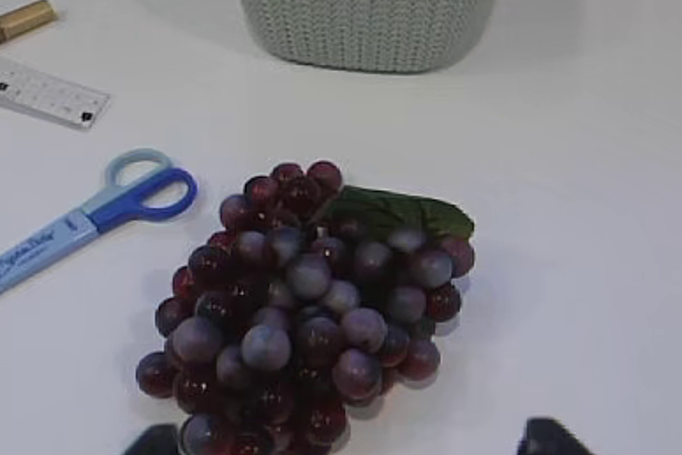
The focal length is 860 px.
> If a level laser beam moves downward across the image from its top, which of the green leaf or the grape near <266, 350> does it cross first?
the green leaf
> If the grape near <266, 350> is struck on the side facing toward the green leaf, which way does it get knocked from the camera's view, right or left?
left
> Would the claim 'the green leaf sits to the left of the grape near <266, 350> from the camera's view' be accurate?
no
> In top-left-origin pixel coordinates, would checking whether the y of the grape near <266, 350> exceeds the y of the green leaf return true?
yes
